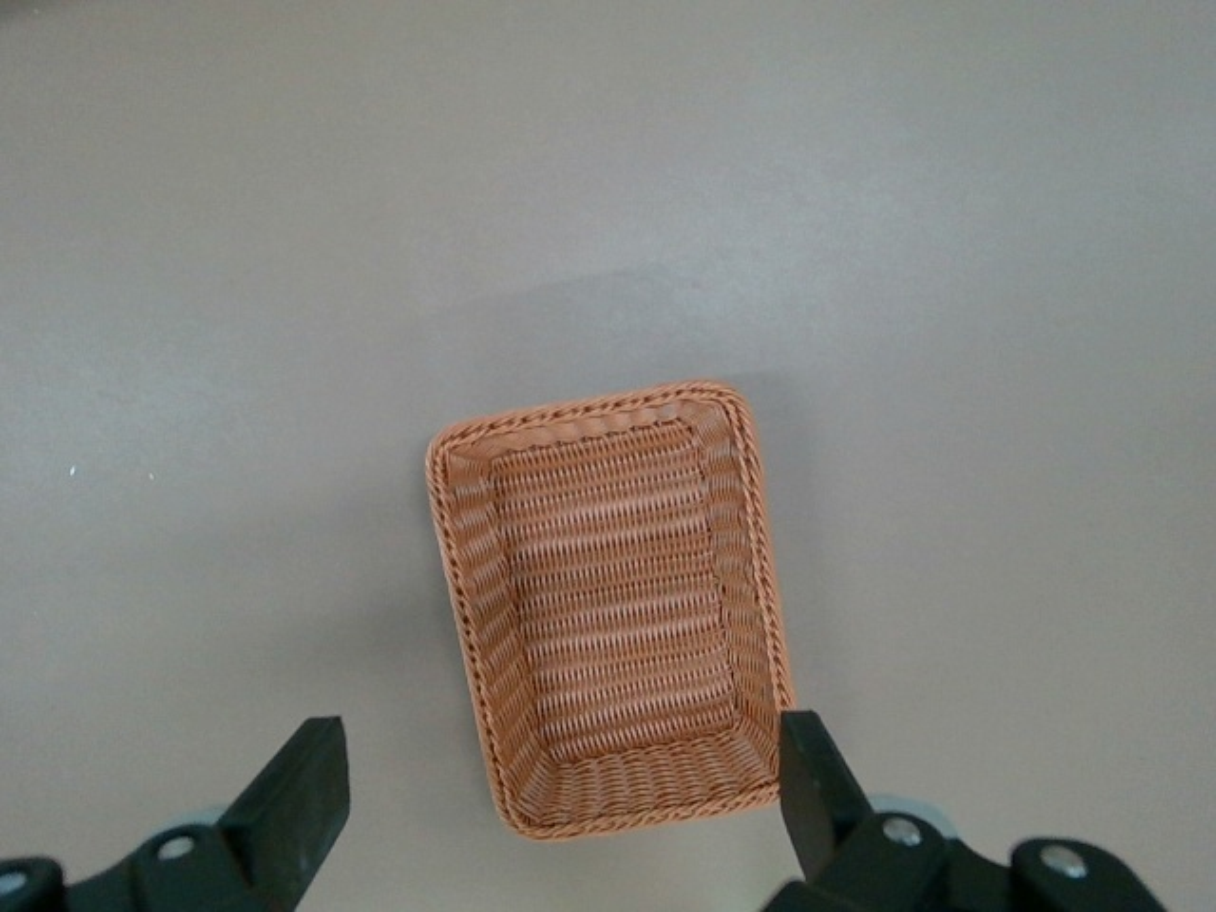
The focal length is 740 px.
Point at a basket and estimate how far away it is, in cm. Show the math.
Pixel: (601, 527)
Endpoints: (582, 401), (653, 821)
Size in pixels = sqrt((653 - 582)^2 + (821 - 401)^2) = 426 px
Physical size: about 33.2 cm
Depth = focal length * physical size / size in pixels = 740 * 33.2 / 426 = 57.7 cm
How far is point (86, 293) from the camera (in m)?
0.585
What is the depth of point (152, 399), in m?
0.597
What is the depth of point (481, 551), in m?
0.586
